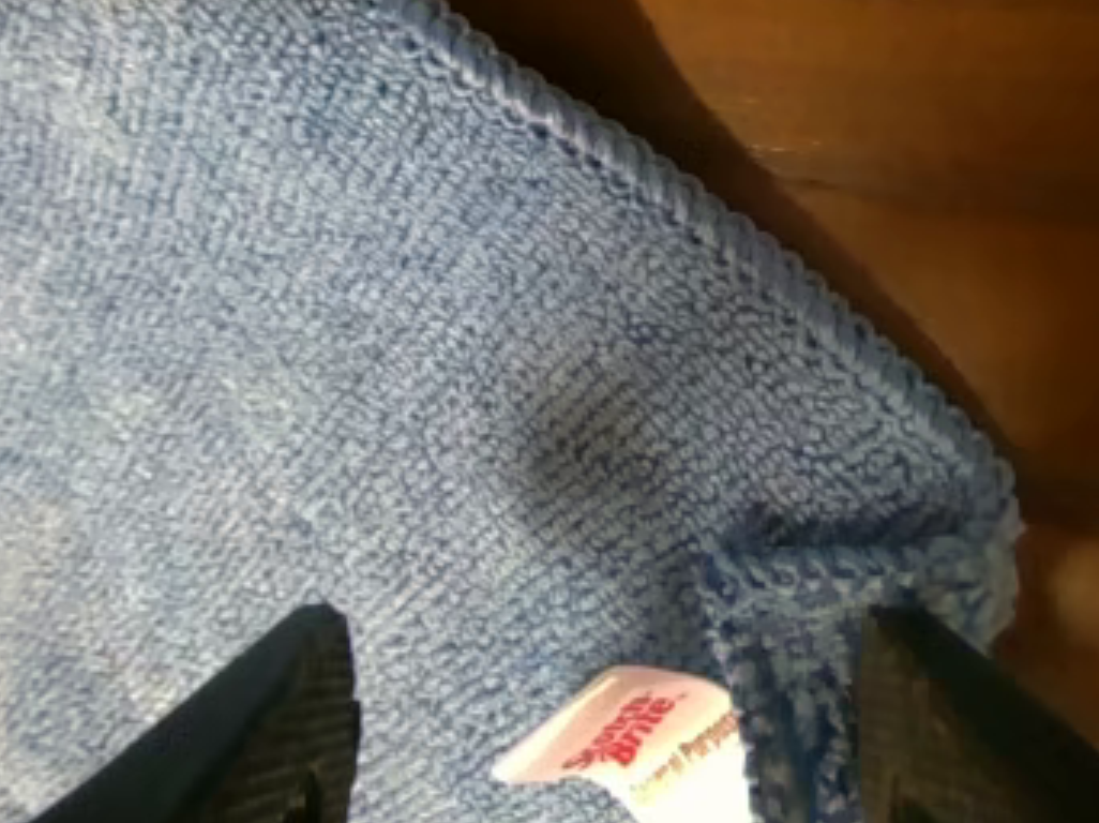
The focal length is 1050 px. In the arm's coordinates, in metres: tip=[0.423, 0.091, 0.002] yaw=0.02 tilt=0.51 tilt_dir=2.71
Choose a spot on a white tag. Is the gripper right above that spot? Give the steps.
White tag: at (644, 734)
Spot straight below the gripper: (636, 634)
Offset right in the picture ≈ 0.002 m
Offset up in the picture ≈ -0.010 m
Picture right, in the arm's axes = (cos(yaw), sin(yaw)) = (cos(0.02), sin(0.02)) = (1.000, 0.020)
Picture up, in the arm's axes = (-sin(yaw), cos(yaw)) = (-0.020, 1.000)
Move = offset right × picture right + offset up × picture up = 0.002 × (1.000, 0.020) + (-0.010) × (-0.020, 1.000) = (0.002, -0.010) m
Goal = tip + move = (0.423, 0.091) + (0.002, -0.010) = (0.425, 0.081) m
Distance to move = √(0.002² + (-0.010)²) = 0.010 m
Lined up (within 0.02 m)? 0.010 < 0.02, so yes
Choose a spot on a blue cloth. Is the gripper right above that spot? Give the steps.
Blue cloth: at (149, 316)
Spot straight below the gripper: (636, 634)
Offset right in the picture ≈ -0.063 m
Offset up in the picture ≈ 0.026 m
Picture right, in the arm's axes = (cos(yaw), sin(yaw)) = (cos(0.02), sin(0.02)) = (1.000, 0.020)
Picture up, in the arm's axes = (-sin(yaw), cos(yaw)) = (-0.020, 1.000)
Move = offset right × picture right + offset up × picture up = -0.063 × (1.000, 0.020) + 0.026 × (-0.020, 1.000) = (-0.064, 0.025) m
Goal = tip + move = (0.423, 0.091) + (-0.064, 0.025) = (0.359, 0.116) m
Distance to move = √((-0.064)² + 0.025²) = 0.069 m
Lined up (within 0.02 m)? 0.069 ≥ 0.02, so no
